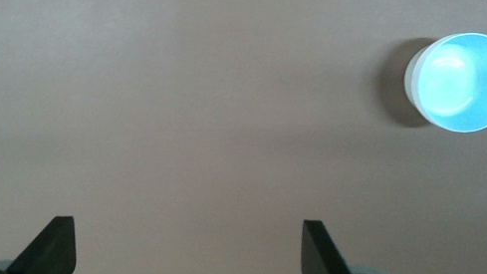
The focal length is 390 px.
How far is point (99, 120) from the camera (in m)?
0.528
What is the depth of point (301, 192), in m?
0.534
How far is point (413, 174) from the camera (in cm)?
52.9
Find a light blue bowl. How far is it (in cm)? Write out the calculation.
Pixel: (463, 79)
Edges: (442, 39), (486, 126)
Span in pixels = √((486 - 442)² + (126 - 39)²) = 97 px
True span ≈ 12.1 cm
Distance from the camera = focal length × true span / span in pixels = 390 × 12.1 / 97 = 48.6 cm
